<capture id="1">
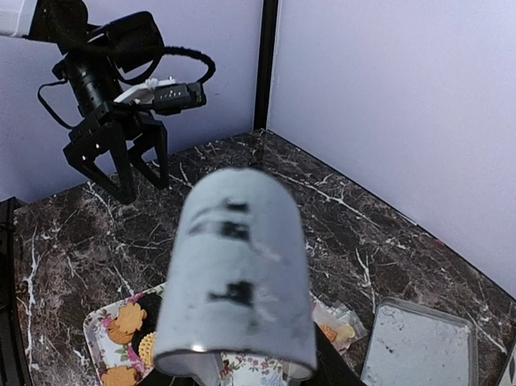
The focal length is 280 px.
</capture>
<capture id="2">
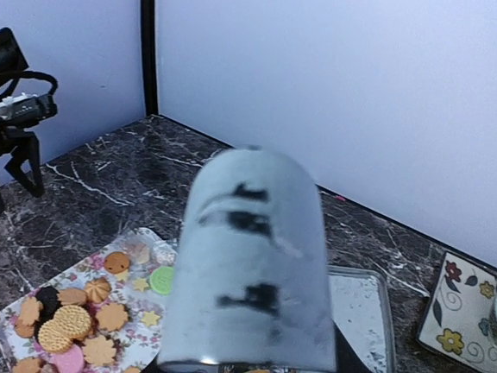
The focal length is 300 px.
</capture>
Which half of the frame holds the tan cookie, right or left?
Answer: left
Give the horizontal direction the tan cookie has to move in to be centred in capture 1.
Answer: right
